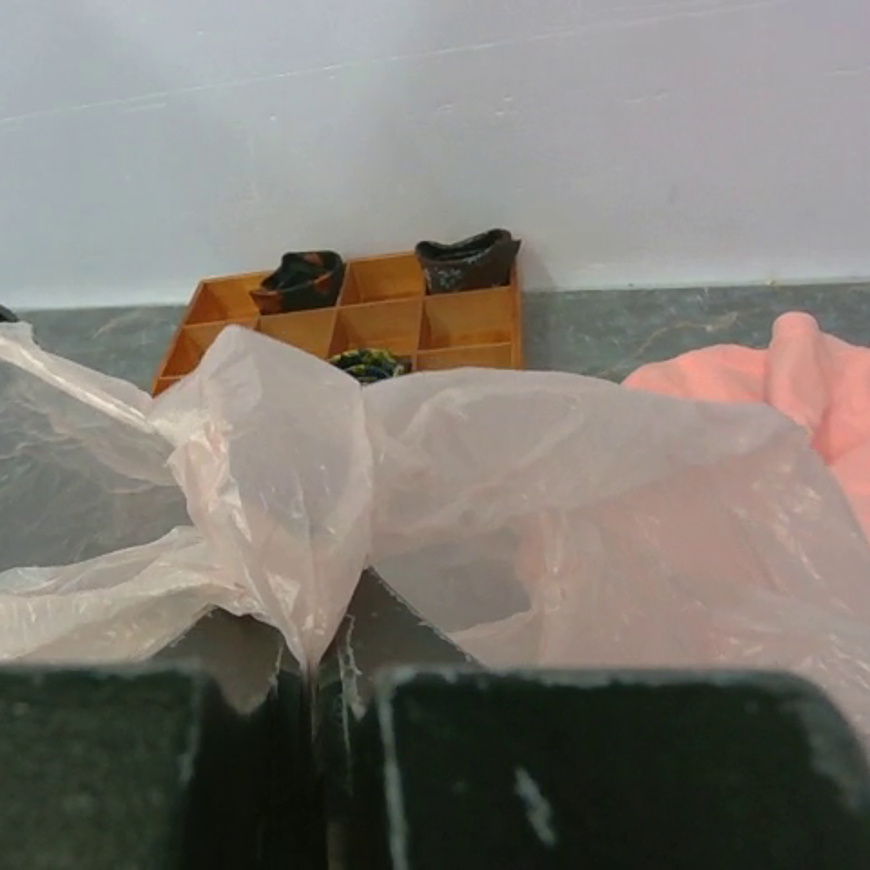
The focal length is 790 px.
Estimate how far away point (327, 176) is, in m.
0.797
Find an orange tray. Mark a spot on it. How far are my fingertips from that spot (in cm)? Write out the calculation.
Where the fingertips would meet: pixel (314, 526), depth ~ 15.0 cm
Orange tray: pixel (367, 325), depth ~ 77.0 cm
Ahead = object depth - fingertip depth = 77.0 - 15.0 = 62.0 cm
Right of the fingertips ~ 4.5 cm
Down from the fingertips ~ -12.7 cm
Distance = sqrt(ahead**2 + right**2 + down**2) = sqrt(62.0**2 + 4.5**2 + (-12.7)**2) = 63.4 cm
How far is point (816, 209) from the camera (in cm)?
68.0
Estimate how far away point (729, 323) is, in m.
0.688
